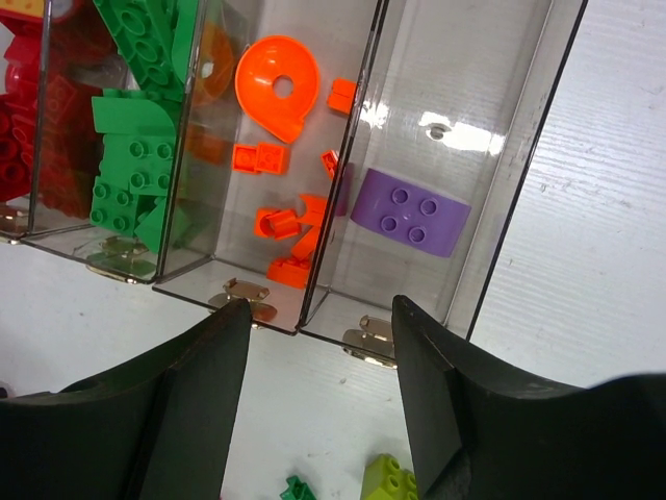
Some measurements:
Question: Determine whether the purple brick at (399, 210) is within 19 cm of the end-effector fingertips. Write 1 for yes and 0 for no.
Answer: 1

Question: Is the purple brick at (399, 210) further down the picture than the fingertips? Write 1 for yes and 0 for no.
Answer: 0

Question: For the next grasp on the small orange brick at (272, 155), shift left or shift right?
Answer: left

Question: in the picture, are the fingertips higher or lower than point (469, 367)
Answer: higher

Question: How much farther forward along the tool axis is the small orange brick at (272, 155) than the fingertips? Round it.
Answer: roughly 11 cm

